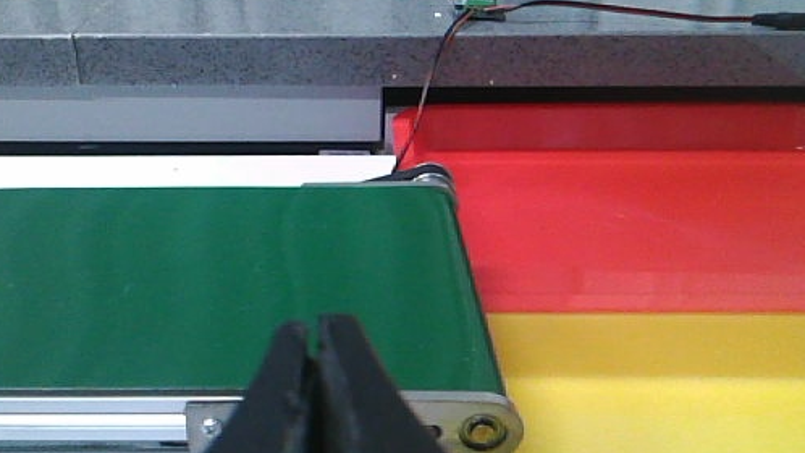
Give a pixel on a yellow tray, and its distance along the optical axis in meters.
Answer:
column 670, row 440, 0.337 m
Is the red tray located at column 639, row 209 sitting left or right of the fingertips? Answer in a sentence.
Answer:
To line up with the red tray located at column 639, row 209, the gripper must shift right.
